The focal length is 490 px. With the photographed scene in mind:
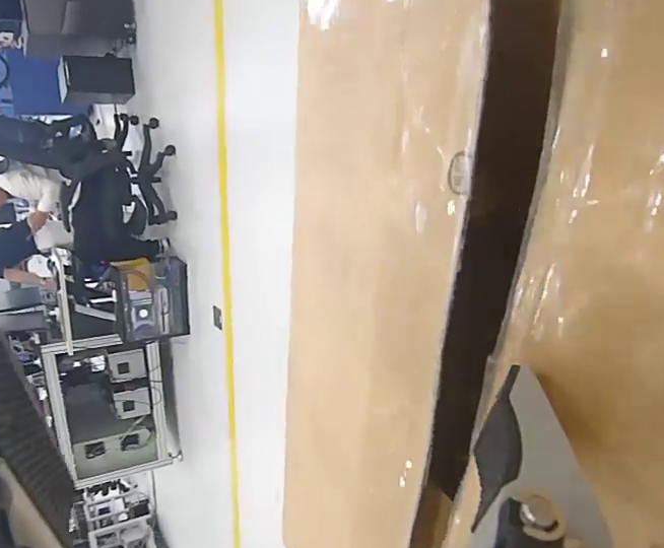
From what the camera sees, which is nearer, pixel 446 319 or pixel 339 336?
pixel 446 319

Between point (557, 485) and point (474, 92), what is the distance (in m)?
0.098

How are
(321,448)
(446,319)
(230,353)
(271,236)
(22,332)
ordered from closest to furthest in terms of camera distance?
(446,319) → (321,448) → (271,236) → (230,353) → (22,332)

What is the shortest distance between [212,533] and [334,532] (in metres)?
3.472

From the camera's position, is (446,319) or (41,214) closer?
(446,319)

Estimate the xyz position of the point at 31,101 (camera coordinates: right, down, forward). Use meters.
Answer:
(-2.414, -1.417, 3.789)

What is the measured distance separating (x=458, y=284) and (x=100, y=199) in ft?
9.724

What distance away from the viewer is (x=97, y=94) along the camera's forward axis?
10.827 ft

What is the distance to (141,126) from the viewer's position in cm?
329.7

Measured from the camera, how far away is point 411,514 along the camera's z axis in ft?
0.534

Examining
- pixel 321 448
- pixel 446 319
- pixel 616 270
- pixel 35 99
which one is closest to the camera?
pixel 616 270

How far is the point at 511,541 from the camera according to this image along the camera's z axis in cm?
7.7

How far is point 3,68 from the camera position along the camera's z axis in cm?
340.5

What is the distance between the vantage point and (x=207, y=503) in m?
3.117

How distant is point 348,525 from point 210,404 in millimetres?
2751

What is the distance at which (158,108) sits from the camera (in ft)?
9.562

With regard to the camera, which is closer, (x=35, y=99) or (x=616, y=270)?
(x=616, y=270)

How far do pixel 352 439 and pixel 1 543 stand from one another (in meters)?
0.146

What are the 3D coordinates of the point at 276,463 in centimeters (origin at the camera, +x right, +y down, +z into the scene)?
(-24.4, 86.4, 212.7)

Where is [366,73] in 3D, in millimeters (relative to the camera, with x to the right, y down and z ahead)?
(11, -67, 177)

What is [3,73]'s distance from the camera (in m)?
3.413

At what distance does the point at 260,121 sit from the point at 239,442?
1.604 meters

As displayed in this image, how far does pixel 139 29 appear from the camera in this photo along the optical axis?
10.017ft
